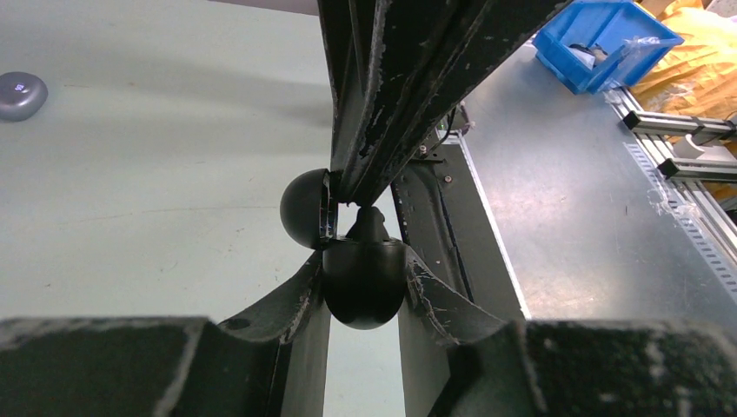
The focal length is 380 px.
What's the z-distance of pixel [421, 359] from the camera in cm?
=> approximately 7.2 cm
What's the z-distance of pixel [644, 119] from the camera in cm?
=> approximately 69.5 cm
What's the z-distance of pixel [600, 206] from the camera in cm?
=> approximately 56.0 cm
